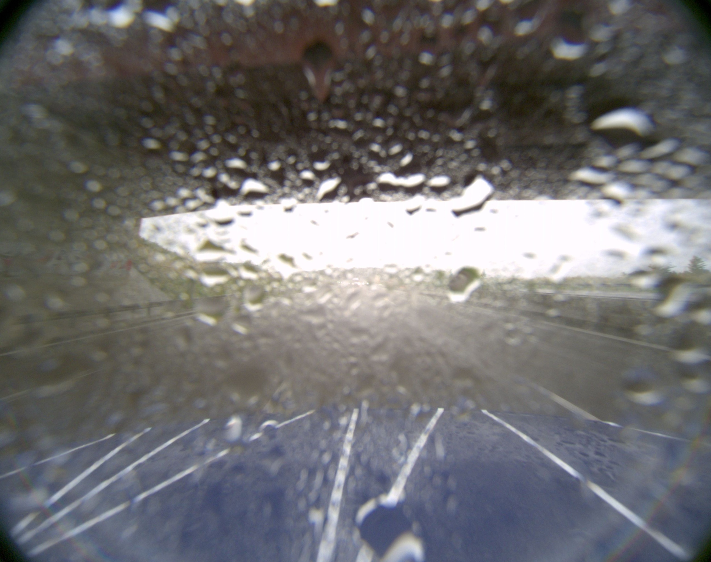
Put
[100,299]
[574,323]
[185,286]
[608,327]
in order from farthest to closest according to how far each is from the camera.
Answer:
1. [185,286]
2. [100,299]
3. [574,323]
4. [608,327]

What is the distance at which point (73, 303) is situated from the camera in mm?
12663

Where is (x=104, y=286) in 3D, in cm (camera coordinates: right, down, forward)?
(-1557, 16, 1539)

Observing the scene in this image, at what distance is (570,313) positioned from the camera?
8613 mm

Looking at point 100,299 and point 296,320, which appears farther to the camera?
point 100,299

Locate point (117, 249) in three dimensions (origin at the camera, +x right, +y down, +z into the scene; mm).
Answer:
(-15286, -2217, 15967)

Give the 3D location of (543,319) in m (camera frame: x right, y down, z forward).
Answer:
(7.11, 1.34, 9.50)

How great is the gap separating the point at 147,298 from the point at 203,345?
46.0 ft

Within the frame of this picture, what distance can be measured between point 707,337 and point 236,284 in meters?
34.8

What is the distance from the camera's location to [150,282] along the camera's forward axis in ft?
62.2

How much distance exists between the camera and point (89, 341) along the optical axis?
8065 millimetres

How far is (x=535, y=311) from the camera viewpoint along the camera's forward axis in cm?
1022

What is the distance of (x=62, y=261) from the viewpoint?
13.1 m

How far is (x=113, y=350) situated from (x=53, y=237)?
11124 millimetres

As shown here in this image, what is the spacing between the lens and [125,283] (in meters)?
17.1

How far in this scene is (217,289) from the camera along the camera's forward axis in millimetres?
25723

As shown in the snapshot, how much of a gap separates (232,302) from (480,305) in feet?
62.7

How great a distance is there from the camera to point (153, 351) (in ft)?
21.5

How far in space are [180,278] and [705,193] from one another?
34.7 m

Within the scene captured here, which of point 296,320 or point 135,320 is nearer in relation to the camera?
point 296,320

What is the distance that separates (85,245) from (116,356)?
12.9 m

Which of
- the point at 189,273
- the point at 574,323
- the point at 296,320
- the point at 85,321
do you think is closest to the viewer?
the point at 574,323
